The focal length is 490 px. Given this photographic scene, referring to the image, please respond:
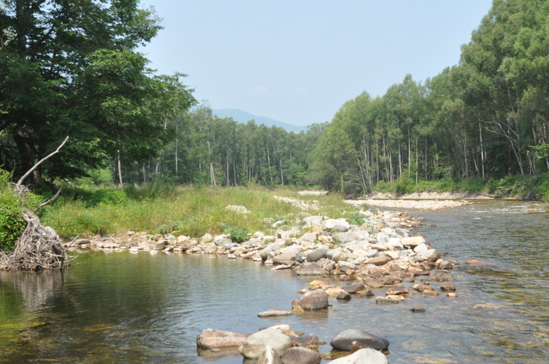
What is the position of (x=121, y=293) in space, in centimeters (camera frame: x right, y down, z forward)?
(-245, 181, 824)

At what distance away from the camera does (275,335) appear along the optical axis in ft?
17.2

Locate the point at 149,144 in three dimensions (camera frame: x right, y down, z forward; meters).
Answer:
(-5.70, -1.71, 23.28)

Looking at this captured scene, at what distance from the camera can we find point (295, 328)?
6023 mm

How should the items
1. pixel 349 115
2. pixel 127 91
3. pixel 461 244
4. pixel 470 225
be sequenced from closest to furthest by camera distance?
pixel 461 244 → pixel 470 225 → pixel 127 91 → pixel 349 115

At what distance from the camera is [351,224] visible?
1559 cm

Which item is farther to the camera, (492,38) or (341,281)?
(492,38)

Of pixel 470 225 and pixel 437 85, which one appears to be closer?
pixel 470 225

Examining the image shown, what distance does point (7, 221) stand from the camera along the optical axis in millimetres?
10924

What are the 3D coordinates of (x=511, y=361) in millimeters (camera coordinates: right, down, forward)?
(2266, 1714, 4514)

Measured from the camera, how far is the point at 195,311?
7.04 metres

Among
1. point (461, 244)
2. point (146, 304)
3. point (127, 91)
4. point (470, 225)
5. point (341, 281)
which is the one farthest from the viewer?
point (127, 91)

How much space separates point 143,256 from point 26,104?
1038 centimetres

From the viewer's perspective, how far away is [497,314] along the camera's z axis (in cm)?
613

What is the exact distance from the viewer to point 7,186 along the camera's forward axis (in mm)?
11457

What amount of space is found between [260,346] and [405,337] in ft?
5.42

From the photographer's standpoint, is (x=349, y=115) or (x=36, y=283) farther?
(x=349, y=115)

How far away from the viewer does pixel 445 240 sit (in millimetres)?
14291

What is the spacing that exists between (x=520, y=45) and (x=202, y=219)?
93.9ft

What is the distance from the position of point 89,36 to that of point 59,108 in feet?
12.6

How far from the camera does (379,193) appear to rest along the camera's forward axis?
65.8 meters

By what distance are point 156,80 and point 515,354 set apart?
68.6 ft

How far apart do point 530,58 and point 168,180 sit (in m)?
45.1
